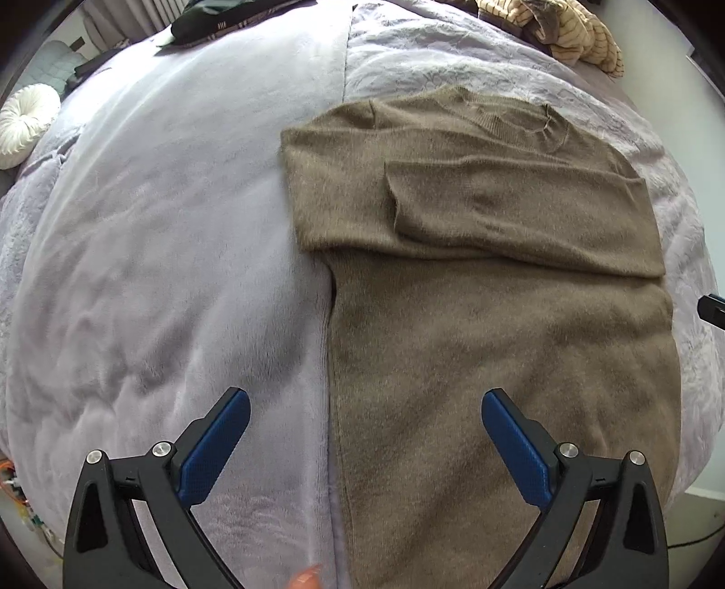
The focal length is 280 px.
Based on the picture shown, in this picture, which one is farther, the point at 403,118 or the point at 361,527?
the point at 403,118

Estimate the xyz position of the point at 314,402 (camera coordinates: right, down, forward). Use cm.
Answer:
(-3.5, 6.6, 18.4)

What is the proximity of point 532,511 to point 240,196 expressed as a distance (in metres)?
0.373

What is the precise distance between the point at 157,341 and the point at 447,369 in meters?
0.231

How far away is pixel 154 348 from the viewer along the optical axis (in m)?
0.182

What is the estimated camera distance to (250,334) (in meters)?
0.190

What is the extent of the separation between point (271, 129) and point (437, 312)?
0.808 feet

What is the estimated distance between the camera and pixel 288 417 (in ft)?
0.590

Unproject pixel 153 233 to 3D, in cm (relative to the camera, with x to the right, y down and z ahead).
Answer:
(-20.4, -7.1, 20.4)

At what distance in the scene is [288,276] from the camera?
200 millimetres

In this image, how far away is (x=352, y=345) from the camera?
0.191 m

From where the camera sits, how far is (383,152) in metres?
0.221

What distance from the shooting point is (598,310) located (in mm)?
189

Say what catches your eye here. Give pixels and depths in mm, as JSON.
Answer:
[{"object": "lilac bedspread", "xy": [158, 272], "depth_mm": 198}, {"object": "brown knit sweater", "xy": [498, 316], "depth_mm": 192}]

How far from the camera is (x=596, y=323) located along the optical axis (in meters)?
0.186

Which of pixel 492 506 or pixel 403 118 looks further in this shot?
pixel 403 118

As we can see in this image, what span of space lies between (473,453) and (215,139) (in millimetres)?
377
